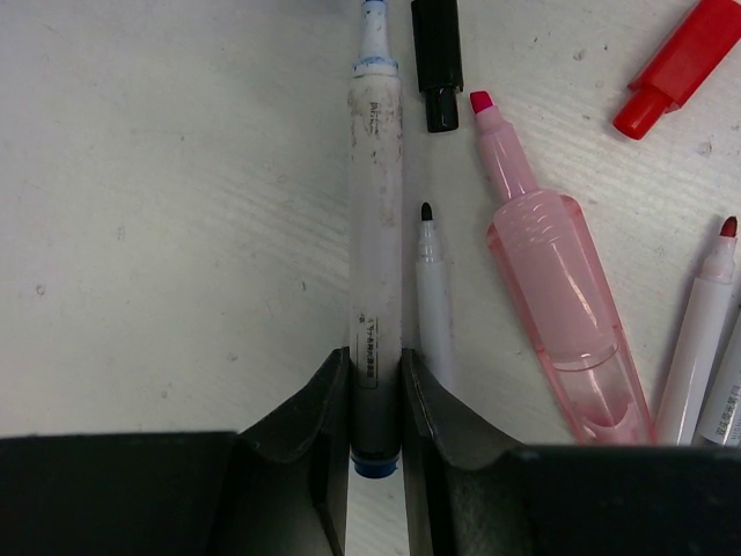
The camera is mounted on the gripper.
> Along the tool's pointing axis, how far past the tip is the red cap seen at (709, 34)?
[A] 0.6 inches
[B] 0.8 inches
[C] 1.2 inches
C
> Compute the distance from the fingertips to the highlighter seen at (538, 238).
[A] 9.7 inches
[B] 2.4 inches
[C] 4.8 inches
[D] 19.7 inches
B
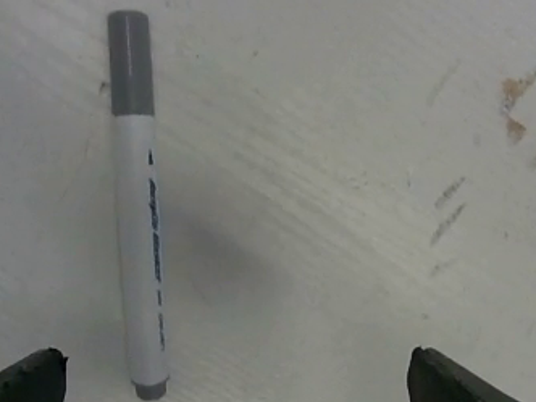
> Along the tool's pointing axis, how far past the tip is the slim white pen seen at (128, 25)?
[A] 2.7 inches
[B] 3.9 inches
[C] 1.3 inches
[D] 1.9 inches
B
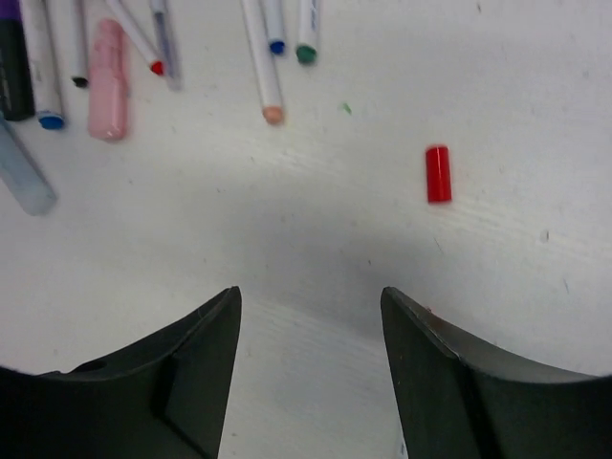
> Along the tool's pointing axis, how far past the tip is the red cap seen at (436, 155)?
[A] 3.2 inches
[B] 2.1 inches
[C] 1.4 inches
[D] 0.9 inches
A
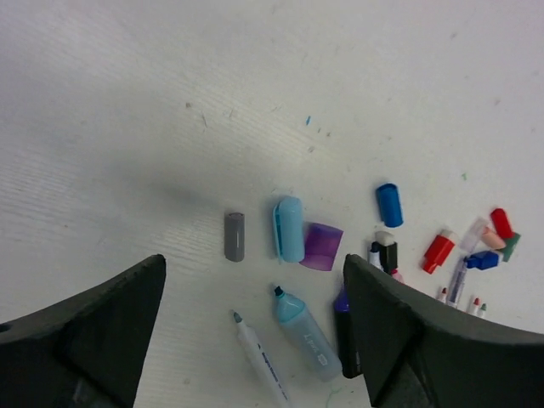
> Along the tool's pointing axis, how far past the tip is the purple cap seen at (324, 238)?
[A] 21.6 inches
[B] 10.2 inches
[C] 2.3 inches
[D] 4.8 inches
C
